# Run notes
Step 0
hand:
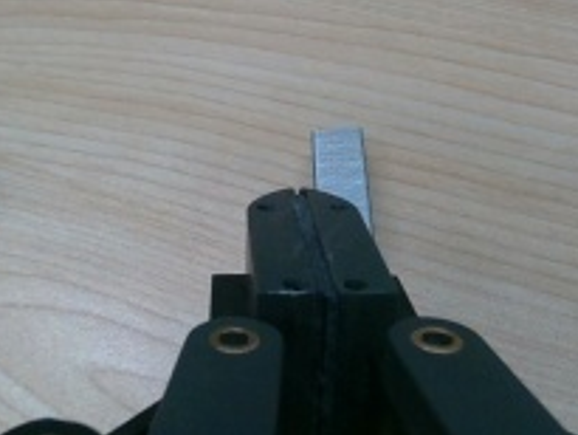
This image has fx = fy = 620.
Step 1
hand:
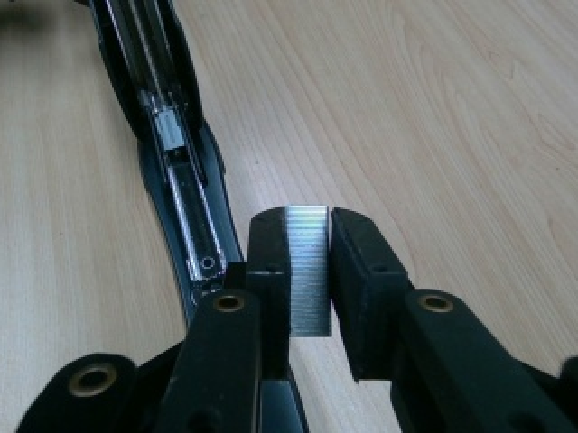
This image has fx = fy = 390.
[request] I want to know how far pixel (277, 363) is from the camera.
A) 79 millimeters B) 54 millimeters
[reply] A
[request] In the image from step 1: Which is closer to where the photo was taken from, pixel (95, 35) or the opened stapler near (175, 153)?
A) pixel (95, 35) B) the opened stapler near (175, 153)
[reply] B
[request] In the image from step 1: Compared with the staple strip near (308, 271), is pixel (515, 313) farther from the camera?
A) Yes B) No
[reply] A
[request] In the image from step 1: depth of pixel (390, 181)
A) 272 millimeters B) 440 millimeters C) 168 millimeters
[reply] A
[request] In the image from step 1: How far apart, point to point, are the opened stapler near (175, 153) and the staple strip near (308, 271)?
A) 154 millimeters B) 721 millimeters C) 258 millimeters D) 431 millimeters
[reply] A
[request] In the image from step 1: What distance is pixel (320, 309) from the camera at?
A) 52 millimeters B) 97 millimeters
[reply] B
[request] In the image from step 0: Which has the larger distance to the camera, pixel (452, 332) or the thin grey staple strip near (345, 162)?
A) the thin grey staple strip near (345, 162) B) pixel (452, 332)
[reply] A
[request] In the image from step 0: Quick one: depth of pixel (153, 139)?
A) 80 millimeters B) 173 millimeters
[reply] B
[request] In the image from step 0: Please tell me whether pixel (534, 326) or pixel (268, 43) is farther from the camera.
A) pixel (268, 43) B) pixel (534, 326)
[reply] A
